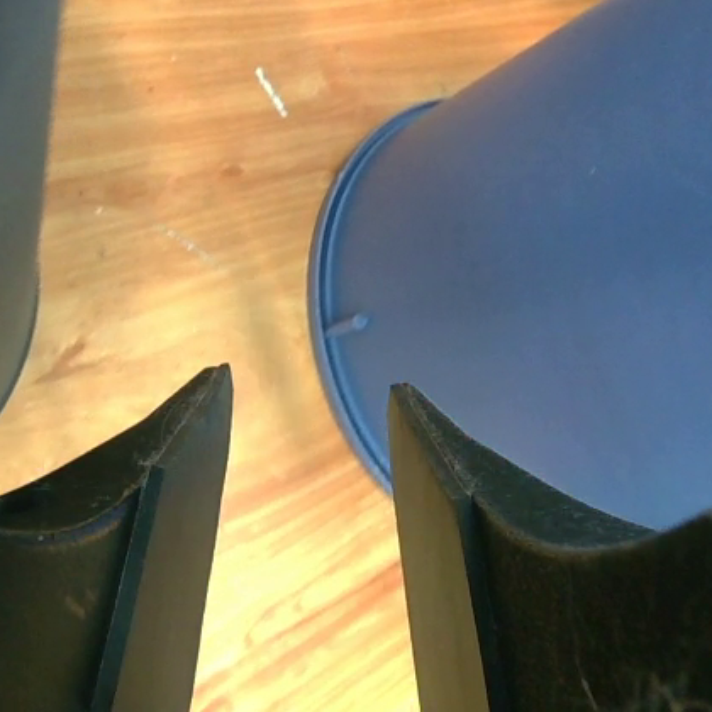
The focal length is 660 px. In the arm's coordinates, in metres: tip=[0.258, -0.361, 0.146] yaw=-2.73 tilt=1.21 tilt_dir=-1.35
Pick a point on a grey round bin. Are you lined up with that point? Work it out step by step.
Grey round bin: pixel (590, 250)
Going straight down, the gripper lands at: (161, 439)
Error right in the image: about 0.079 m
Error up in the image: about 0.047 m
Image right, in the arm's axes = (cos(yaw), sin(yaw)) = (cos(-2.73), sin(-2.73)) = (-0.916, -0.400)
Image up, in the arm's axes = (-sin(yaw), cos(yaw)) = (0.400, -0.916)
Move = error right * image right + error up * image up = 0.079 * (-0.916, -0.400) + 0.047 * (0.400, -0.916) = (-0.054, -0.075) m
Target = tip + move = (0.258, -0.361) + (-0.054, -0.075) = (0.204, -0.436) m
Length of the move = sqrt((-0.054)^2 + (-0.075)^2) = 0.092 m
Lined up (within 0.02 m)? 0.092 >= 0.02, so no
